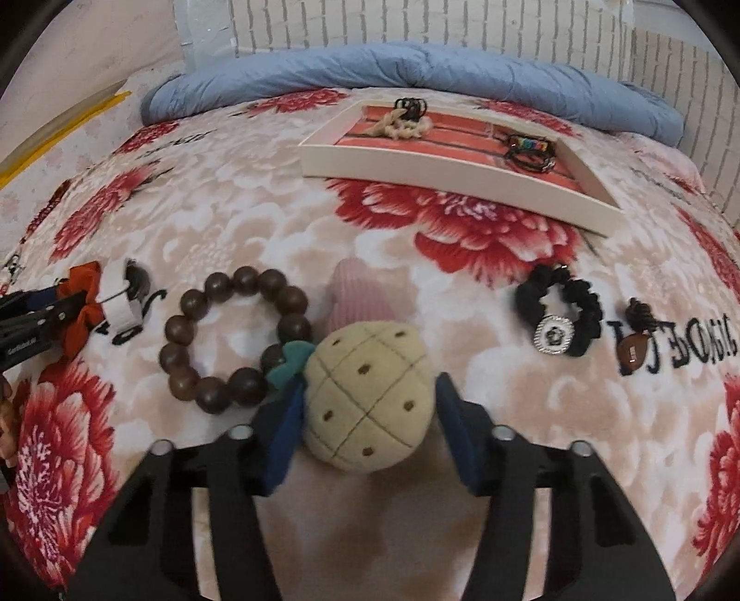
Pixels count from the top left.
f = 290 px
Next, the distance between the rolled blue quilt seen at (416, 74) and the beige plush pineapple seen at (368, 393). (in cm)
82.8cm.
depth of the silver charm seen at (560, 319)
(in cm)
13.5cm.
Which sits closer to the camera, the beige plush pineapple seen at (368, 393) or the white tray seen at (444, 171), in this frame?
The beige plush pineapple.
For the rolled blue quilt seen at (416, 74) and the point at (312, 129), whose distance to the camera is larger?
The rolled blue quilt seen at (416, 74).
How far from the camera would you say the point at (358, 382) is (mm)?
93mm.
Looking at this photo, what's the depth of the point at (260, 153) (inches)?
12.3in.
